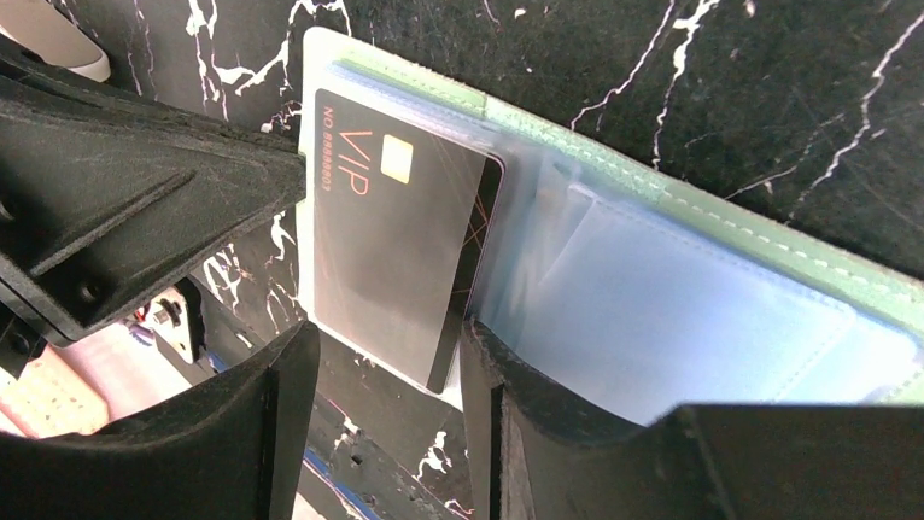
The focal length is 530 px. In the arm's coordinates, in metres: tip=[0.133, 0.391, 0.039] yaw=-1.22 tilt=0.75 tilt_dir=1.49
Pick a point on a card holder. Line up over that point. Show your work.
Card holder: pixel (673, 325)
Going straight down, the gripper lands at: (411, 312)
Error right in the picture ≈ 0.067 m
Error up in the picture ≈ 0.026 m (measured in the arm's xy plane; from this camera angle, the point appears below the landing spot)
Picture right, in the arm's axes = (cos(yaw), sin(yaw)) = (cos(-1.22), sin(-1.22)) = (0.344, -0.939)
Picture up, in the arm's axes = (-sin(yaw), cos(yaw)) = (0.939, 0.344)
Move = error right × picture right + error up × picture up = 0.067 × (0.344, -0.939) + 0.026 × (0.939, 0.344) = (0.047, -0.054) m
Target = tip + move = (0.133, 0.391) + (0.047, -0.054) = (0.180, 0.337) m
Distance to move = √(0.047² + (-0.054)²) = 0.072 m
Lined up before moving (within 0.02 m)? 0.072 ≥ 0.02, so no
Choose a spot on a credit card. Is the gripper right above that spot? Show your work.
Credit card: pixel (396, 240)
Going straight down, the gripper lands at: (411, 312)
Error right in the picture ≈ -0.005 m
Error up in the picture ≈ 0.023 m
Picture right, in the arm's axes = (cos(yaw), sin(yaw)) = (cos(-1.22), sin(-1.22)) = (0.344, -0.939)
Picture up, in the arm's axes = (-sin(yaw), cos(yaw)) = (0.939, 0.344)
Move = error right × picture right + error up × picture up = -0.005 × (0.344, -0.939) + 0.023 × (0.939, 0.344) = (0.020, 0.013) m
Target = tip + move = (0.133, 0.391) + (0.020, 0.013) = (0.153, 0.404) m
Distance to move = √(0.020² + 0.013²) = 0.024 m
Lined up (within 0.02 m)? 0.024 ≥ 0.02, so no
